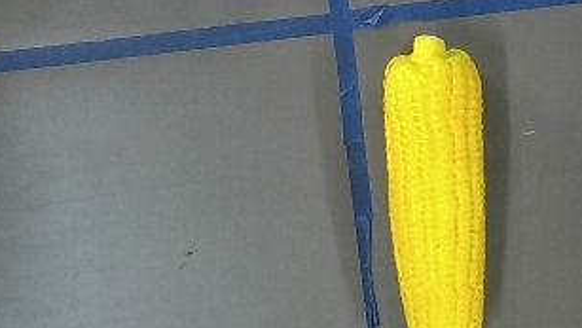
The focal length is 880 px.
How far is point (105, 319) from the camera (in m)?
0.467
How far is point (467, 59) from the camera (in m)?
0.420
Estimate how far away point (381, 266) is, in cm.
47.2
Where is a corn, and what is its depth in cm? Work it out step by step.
Location: (433, 84)
Edge pixels: (391, 220), (484, 217)
Size in the image = sqrt((484 - 391)^2 + (220 - 217)^2) = 93 px
True size ≈ 4.5 cm
Distance from the camera = focal length * true size / size in the image = 880 * 4.5 / 93 = 42.6 cm
